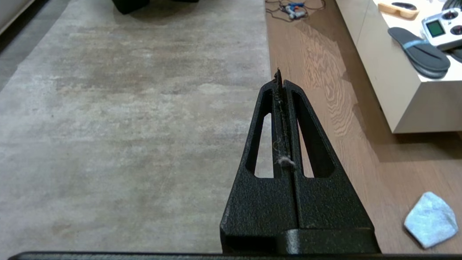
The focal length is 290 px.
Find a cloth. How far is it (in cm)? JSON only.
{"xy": [431, 219], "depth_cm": 98.8}
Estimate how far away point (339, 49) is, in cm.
168.5
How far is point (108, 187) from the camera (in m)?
1.122
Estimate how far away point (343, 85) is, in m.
1.491
